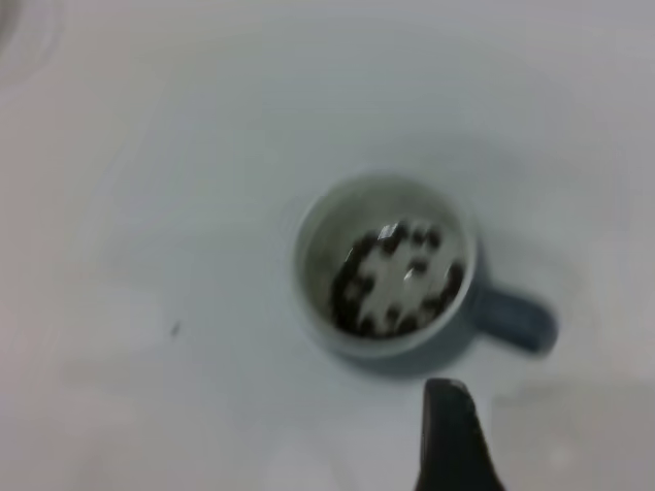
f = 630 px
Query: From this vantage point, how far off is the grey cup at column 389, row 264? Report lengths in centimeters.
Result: 33.1
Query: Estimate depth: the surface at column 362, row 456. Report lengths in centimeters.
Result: 32.6
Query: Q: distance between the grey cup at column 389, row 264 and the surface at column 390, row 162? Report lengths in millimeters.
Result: 65
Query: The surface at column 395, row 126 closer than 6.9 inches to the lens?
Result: No.
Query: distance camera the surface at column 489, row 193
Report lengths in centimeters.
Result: 34.2
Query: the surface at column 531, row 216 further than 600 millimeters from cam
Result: No.
